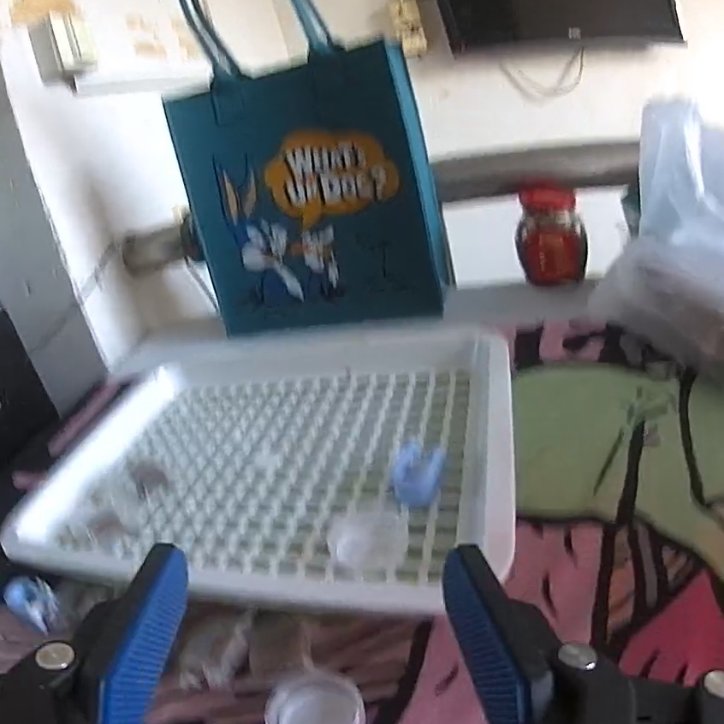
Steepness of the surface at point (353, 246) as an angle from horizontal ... 82 deg
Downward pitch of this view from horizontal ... 26 deg
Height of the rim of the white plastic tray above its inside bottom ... 27 millimetres
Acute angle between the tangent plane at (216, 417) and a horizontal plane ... 2 deg
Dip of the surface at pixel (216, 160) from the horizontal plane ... 90 deg
